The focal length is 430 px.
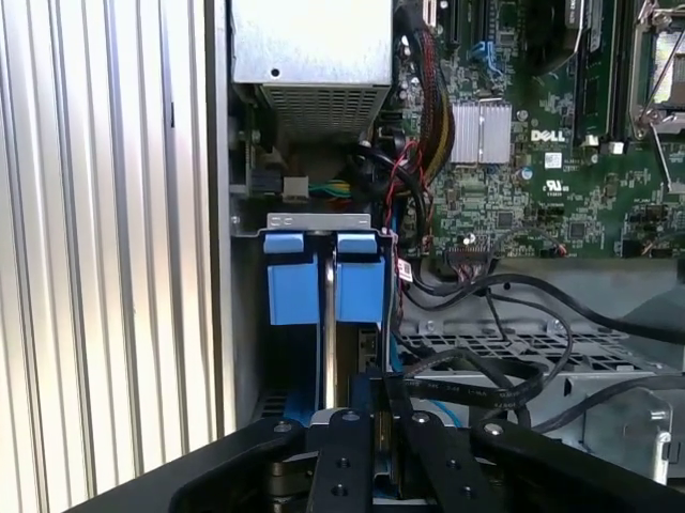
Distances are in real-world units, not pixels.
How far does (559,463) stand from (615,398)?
0.186 meters

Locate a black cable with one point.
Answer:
[503, 378]

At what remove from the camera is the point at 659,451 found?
7.65 inches

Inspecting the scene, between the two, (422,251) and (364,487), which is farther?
(422,251)

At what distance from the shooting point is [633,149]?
1.058ft

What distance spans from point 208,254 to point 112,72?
6.10 inches

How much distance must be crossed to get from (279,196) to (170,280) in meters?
0.161

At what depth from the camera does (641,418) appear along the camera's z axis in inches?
8.13

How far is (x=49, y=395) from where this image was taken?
333 millimetres

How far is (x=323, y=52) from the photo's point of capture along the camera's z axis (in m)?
0.164

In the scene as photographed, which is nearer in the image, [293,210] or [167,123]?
[293,210]

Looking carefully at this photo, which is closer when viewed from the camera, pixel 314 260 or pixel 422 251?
pixel 314 260

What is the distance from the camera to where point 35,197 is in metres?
0.320

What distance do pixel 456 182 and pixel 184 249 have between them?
216 millimetres

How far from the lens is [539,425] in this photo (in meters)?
0.248

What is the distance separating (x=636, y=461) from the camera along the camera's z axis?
0.687 feet

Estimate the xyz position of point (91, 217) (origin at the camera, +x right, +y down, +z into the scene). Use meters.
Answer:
(-0.193, -0.035, 0.324)

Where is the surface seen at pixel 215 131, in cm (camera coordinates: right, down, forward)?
(-4.8, -5.0, 16.1)

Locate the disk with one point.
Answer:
[294,294]
